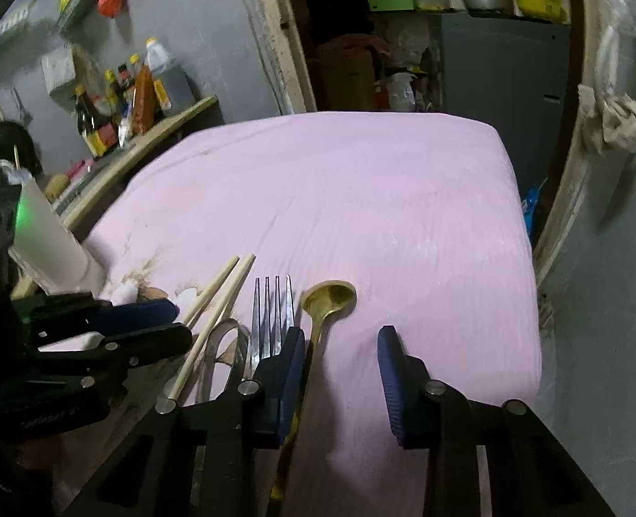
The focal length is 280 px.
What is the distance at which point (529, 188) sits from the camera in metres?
0.861

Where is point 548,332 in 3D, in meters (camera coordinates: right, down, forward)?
(0.772, 0.249, 0.680)

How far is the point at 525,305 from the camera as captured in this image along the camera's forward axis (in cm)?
11.3

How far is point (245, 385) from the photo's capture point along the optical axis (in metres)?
0.077

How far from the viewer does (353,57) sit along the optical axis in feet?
3.696

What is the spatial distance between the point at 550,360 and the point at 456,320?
89.4 cm

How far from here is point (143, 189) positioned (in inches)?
11.34

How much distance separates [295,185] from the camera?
0.709 ft

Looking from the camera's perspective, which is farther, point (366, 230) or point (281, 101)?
point (281, 101)

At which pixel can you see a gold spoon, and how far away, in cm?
[329,298], 14.2 cm

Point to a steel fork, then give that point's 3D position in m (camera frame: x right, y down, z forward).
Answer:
(267, 329), at (-0.026, 0.036, 0.139)

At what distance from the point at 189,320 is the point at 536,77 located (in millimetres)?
1067

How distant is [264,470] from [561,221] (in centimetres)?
85.6

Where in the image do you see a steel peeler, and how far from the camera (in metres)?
(222,348), 0.137 metres

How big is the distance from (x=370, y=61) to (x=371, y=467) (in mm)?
1568

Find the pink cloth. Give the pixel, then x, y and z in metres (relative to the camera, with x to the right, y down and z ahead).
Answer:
[381, 211], at (0.041, -0.030, 0.176)

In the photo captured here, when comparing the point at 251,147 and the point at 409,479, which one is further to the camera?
the point at 251,147

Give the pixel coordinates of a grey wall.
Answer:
[631, 275]

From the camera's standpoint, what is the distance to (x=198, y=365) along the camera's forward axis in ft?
0.436

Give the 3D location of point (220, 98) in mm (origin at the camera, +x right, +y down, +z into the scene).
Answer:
(-275, -438, 644)

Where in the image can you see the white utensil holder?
(49,239)

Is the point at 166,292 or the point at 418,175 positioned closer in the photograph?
the point at 166,292

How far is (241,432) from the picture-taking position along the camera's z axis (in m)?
0.059
